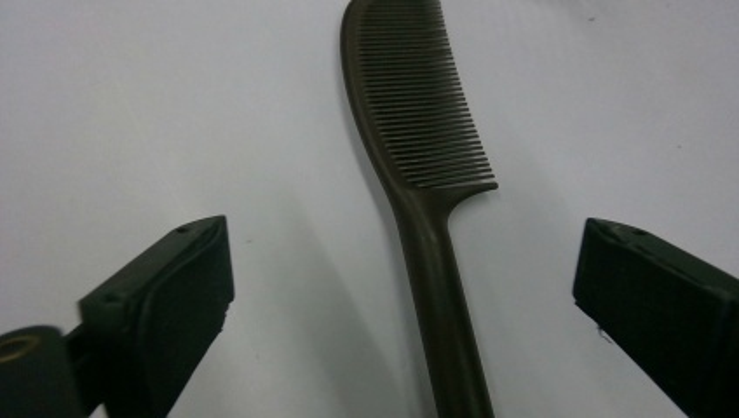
Input: In three-dimensional space, how far apart are the surface at (448, 28) and the surface at (271, 140)?
Output: 98 mm.
Input: What's the distance to the surface at (271, 140) from the camera position?
Output: 155 mm.
Input: i need the depth for the surface at (631, 375)
Output: 146 mm.
Input: How far away from the viewer does the surface at (304, 314) sit?
Output: 140 mm.
Input: How far apart, point to point, are the surface at (567, 309) and the surface at (304, 314)?
Output: 104 mm.
Input: Now determine: the surface at (705, 68) or the surface at (713, 368), which is farther from the camera?
Output: The surface at (705, 68).
Input: Which is farther away in this picture, the surface at (448, 28) or the surface at (567, 309)?
Output: The surface at (448, 28).
